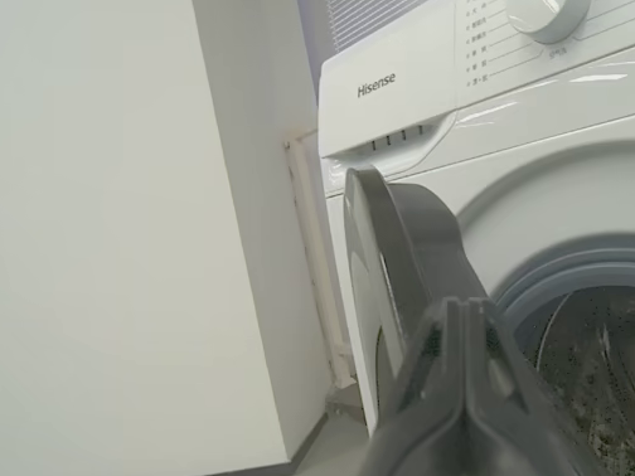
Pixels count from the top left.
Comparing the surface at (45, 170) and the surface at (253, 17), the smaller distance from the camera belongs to the surface at (45, 170).
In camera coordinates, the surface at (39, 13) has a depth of 1.59 m.
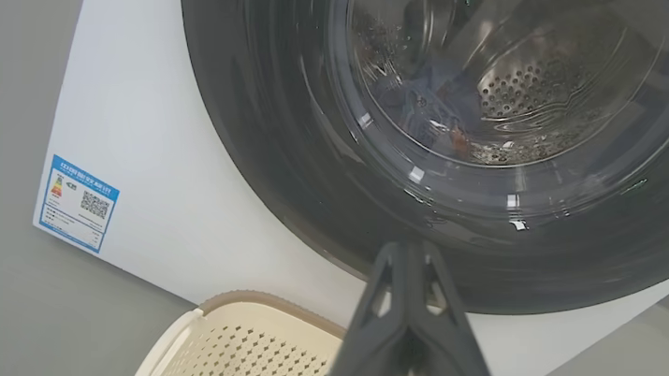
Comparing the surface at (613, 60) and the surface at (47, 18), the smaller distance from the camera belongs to the surface at (613, 60).
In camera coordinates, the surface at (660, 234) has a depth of 0.34 m.
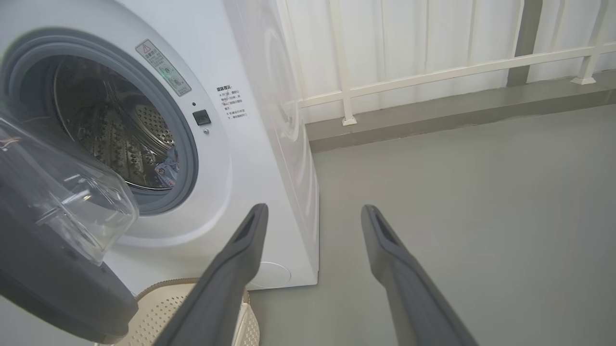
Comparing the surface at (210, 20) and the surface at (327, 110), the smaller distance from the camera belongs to the surface at (210, 20).
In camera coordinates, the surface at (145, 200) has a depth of 0.47 m.
